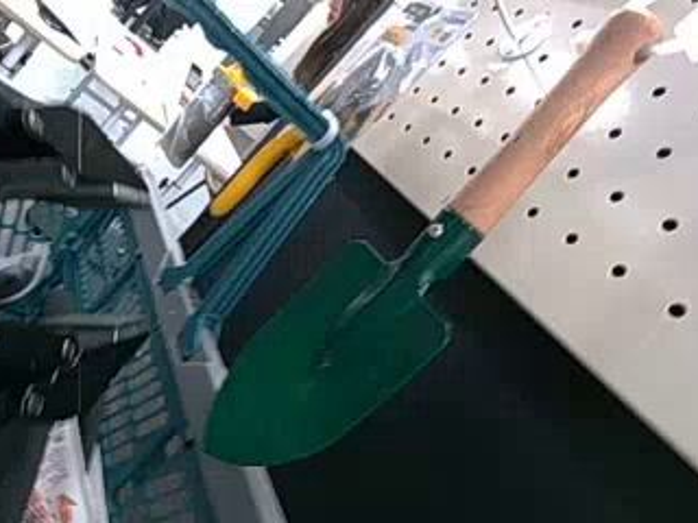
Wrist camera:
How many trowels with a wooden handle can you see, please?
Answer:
one
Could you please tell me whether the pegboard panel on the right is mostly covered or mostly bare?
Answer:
mostly bare
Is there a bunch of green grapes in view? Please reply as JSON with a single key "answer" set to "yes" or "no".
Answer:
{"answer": "no"}
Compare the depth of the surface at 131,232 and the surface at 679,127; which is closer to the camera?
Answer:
the surface at 679,127
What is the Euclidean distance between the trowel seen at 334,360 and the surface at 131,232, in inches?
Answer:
around 7.2 inches
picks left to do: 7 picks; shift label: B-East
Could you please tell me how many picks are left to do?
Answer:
7 picks
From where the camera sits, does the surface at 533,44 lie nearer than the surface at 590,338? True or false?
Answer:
false
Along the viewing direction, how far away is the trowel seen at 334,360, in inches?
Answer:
around 6.8 inches
